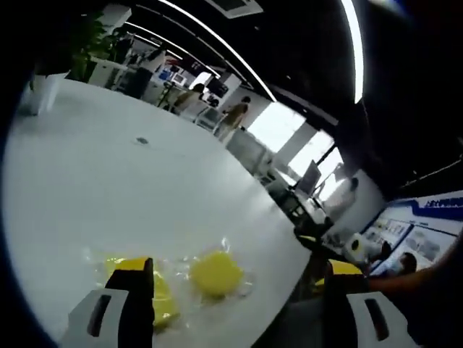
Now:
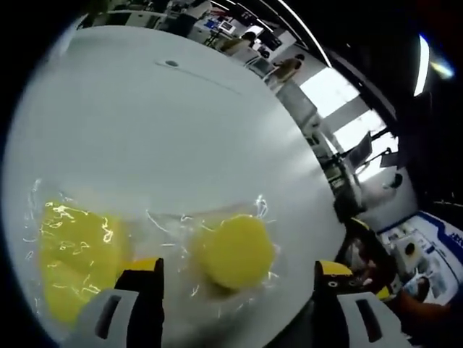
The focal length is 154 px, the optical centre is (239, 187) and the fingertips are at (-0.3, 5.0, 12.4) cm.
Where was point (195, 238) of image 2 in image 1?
[192, 268]
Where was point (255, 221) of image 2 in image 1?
[223, 253]
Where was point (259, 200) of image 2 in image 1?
[223, 241]
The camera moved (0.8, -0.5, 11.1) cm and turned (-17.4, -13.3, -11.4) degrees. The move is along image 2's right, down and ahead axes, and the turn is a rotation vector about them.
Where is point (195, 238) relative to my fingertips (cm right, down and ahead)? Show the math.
In image 1: (192, 268)
Lens distortion: too large to triangulate
Estimated depth ≈ 15.0 cm
Right of the camera ≈ -4.6 cm
Down from the camera ≈ 5.4 cm
Offset = (right, down, depth) − fingertips = (-4.6, 5.4, 15.0) − (-0.3, 5.0, 12.4) = (-4.3, 0.4, 2.6) cm
Between the fingers? no
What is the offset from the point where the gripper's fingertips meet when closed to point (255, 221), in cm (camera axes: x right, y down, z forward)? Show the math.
In image 1: (223, 253)
Lens distortion: too large to triangulate
Estimated depth ≈ 15.4 cm
Right of the camera = (x − centre x) × depth / focal length = (255 − 239) × 15.4 / 154 = 1.6 cm
Down from the camera = (y − centre y) × depth / focal length = (221 − 187) × 15.4 / 154 = 3.4 cm
Offset = (right, down, depth) − fingertips = (1.6, 3.4, 15.4) − (-0.3, 5.0, 12.4) = (1.9, -1.6, 3.0) cm
Between the fingers? no
